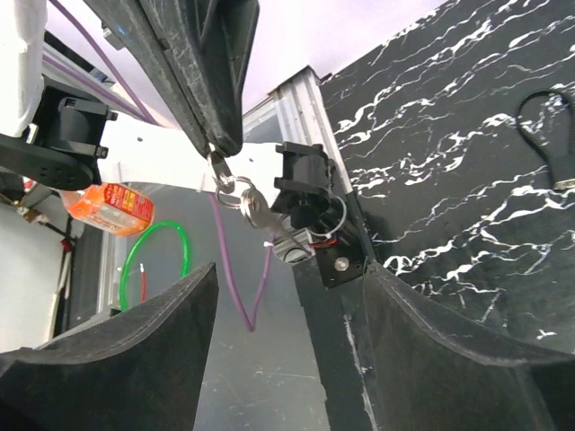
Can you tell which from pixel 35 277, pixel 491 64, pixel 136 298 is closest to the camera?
pixel 491 64

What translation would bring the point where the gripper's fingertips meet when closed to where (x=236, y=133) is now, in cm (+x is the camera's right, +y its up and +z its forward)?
(-1.8, 4.9, -1.5)

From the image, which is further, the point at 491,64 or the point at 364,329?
the point at 491,64

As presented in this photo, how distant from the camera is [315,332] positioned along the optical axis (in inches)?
20.19

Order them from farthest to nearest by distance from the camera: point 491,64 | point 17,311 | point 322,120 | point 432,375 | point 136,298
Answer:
1. point 17,311
2. point 136,298
3. point 322,120
4. point 491,64
5. point 432,375

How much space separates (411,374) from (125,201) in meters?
0.759

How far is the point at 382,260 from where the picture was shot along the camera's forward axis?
502mm

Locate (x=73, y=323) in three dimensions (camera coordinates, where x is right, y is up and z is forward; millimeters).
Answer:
(-1210, -611, 2198)

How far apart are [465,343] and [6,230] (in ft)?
8.728

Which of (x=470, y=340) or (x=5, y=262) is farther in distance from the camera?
(x=5, y=262)

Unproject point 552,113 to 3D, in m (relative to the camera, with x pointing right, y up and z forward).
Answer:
(0.316, 0.121, 0.455)

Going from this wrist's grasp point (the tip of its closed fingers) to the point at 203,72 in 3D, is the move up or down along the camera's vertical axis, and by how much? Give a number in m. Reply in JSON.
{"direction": "up", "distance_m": 0.066}

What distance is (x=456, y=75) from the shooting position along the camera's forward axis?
0.550 metres

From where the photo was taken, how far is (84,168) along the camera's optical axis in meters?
0.389

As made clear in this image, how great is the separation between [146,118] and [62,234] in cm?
216.3

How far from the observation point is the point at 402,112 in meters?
0.577

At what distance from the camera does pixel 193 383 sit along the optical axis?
0.112 m

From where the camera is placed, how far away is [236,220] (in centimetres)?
68.0

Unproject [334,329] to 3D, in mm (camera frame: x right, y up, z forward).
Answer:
(61, -147, 500)

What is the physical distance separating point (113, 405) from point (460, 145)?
523mm

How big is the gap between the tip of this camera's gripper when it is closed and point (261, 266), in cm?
46.6

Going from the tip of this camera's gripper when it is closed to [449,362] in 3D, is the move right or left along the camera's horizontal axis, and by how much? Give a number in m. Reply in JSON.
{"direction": "right", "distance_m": 0.027}

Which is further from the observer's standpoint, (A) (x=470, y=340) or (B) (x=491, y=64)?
(B) (x=491, y=64)

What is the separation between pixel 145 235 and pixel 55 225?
2.000m

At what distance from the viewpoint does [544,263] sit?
15.73 inches

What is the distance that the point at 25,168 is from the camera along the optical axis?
379mm

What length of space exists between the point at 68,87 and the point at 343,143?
15.01 inches
